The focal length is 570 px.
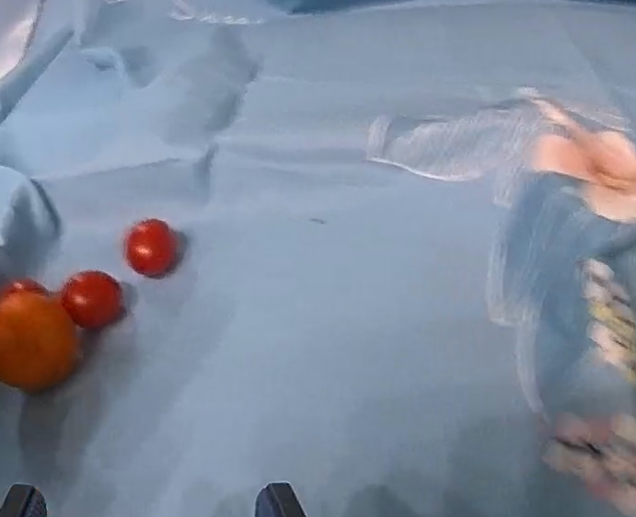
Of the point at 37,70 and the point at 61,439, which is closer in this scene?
the point at 61,439

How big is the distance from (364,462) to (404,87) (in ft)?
0.807

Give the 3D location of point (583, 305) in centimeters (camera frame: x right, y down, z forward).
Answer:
(9.6, 1.3, 18.7)

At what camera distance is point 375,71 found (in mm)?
377

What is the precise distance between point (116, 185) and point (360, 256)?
0.136 meters

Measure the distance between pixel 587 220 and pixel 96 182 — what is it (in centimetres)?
24.4

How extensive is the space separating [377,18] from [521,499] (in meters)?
0.407

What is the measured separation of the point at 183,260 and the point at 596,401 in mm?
195

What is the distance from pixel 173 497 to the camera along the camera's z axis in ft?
0.596

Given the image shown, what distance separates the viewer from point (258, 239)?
0.900ft

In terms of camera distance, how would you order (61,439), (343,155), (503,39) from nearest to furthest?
(61,439) → (343,155) → (503,39)

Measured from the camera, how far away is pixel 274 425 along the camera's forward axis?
0.200 metres

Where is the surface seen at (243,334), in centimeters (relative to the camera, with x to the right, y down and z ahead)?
(-3.1, 3.2, 23.4)

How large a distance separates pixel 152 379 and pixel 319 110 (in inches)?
7.23

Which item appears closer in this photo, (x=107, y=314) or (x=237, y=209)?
(x=107, y=314)

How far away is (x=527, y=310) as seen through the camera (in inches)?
8.69

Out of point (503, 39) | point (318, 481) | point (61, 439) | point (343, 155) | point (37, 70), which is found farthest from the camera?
point (37, 70)

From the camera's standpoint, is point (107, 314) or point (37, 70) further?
point (37, 70)

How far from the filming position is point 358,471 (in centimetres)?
18.3

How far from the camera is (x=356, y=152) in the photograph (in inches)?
10.91

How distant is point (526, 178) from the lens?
0.248m

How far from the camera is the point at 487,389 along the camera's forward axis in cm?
19.9

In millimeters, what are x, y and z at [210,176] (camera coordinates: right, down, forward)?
(-54, -43, 287)
